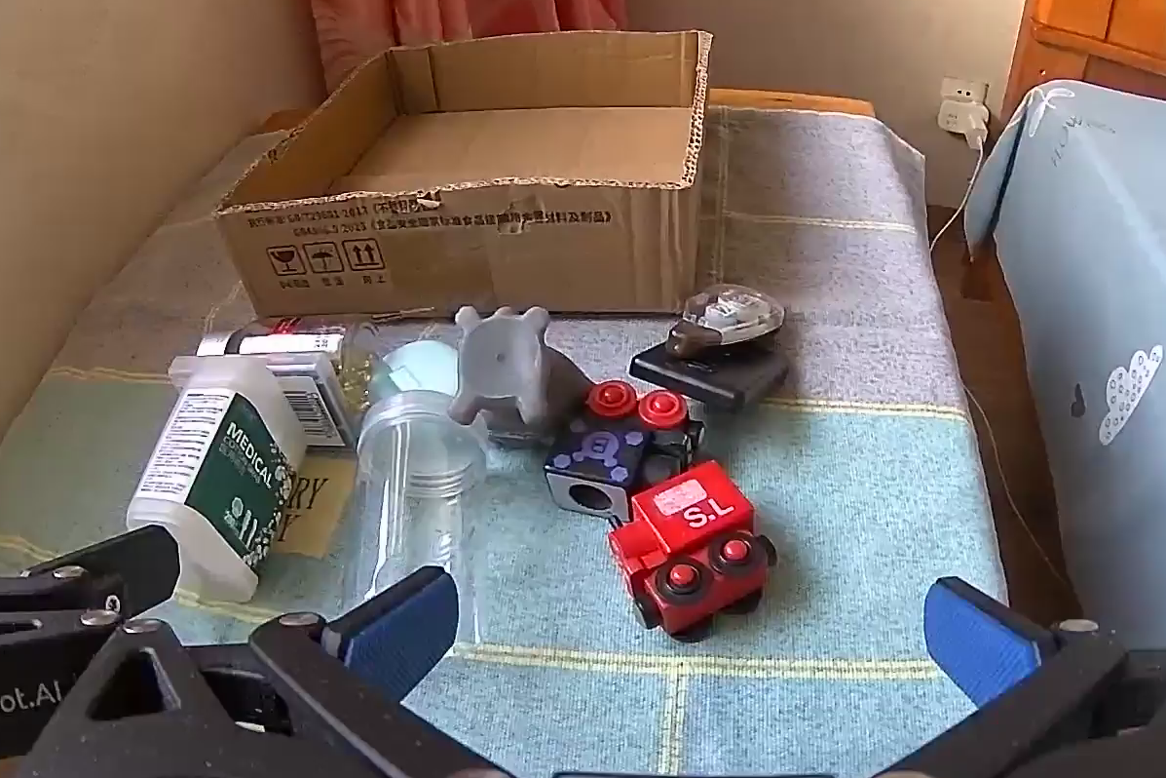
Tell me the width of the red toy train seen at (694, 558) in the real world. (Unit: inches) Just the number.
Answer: 2.0
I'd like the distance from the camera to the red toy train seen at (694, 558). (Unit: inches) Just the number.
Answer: 9.5
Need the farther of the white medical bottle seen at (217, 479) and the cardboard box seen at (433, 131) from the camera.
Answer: cardboard box
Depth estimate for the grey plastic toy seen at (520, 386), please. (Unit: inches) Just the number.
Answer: 9.9
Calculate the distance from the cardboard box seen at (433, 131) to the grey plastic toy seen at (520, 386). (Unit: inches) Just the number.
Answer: 13.1
